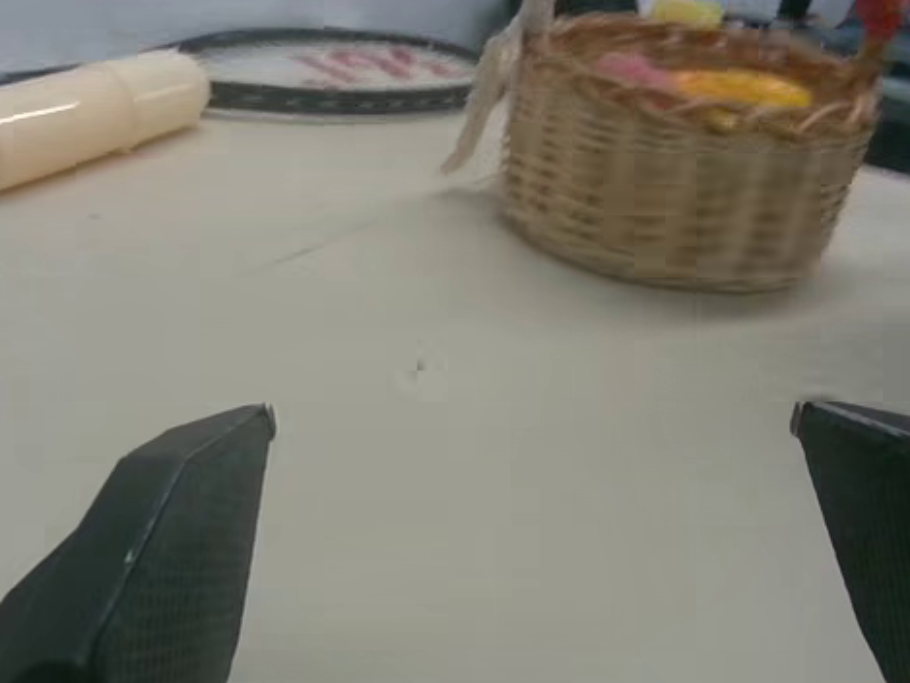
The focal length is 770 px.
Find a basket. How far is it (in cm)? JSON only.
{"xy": [682, 196], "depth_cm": 37.7}
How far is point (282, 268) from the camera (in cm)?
39.5
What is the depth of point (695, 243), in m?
0.389
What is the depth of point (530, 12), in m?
0.434
